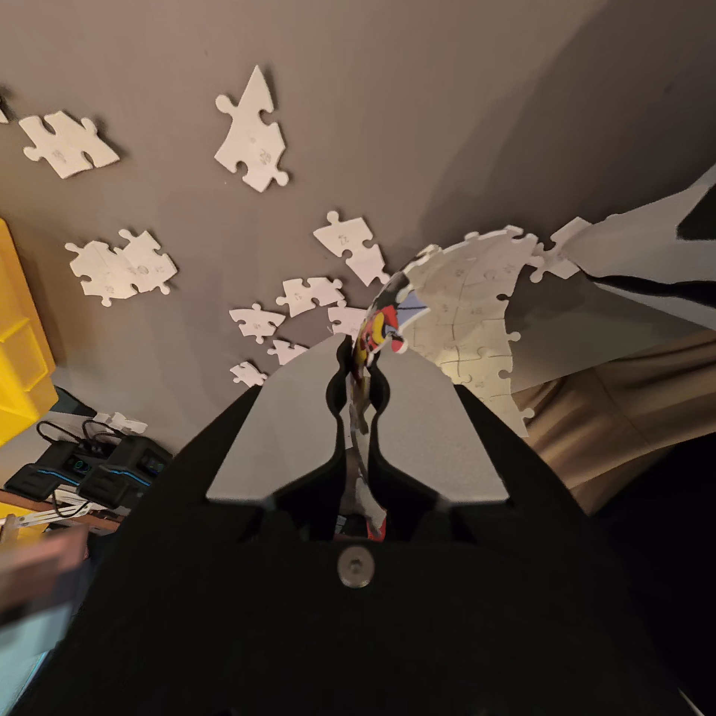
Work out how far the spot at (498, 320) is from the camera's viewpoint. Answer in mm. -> Approx. 168mm
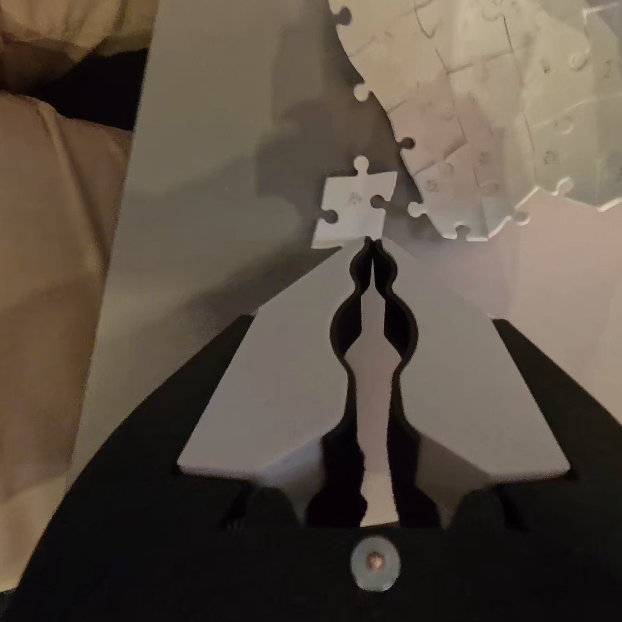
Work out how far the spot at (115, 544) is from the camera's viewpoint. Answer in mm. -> Approx. 62mm
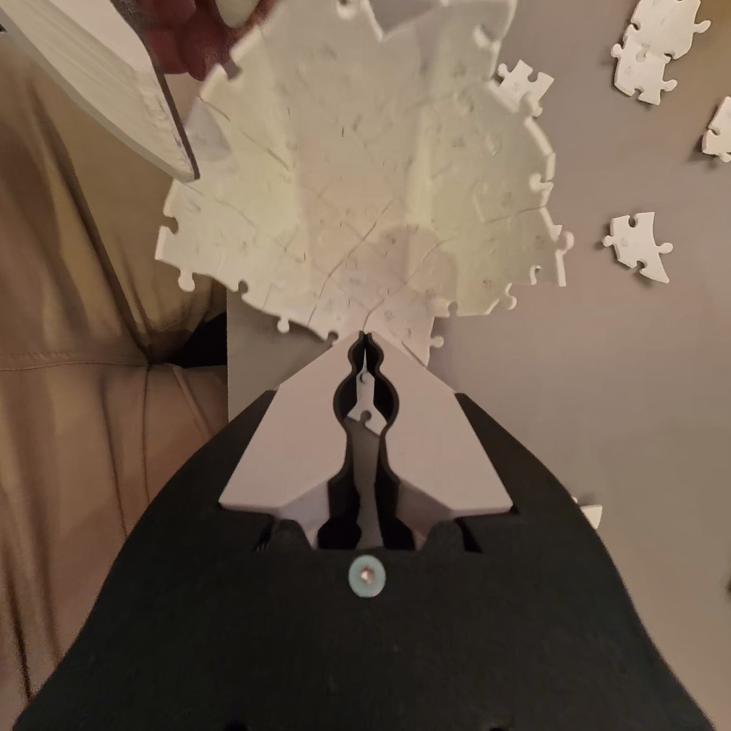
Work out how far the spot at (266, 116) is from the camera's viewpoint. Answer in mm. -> Approx. 95mm
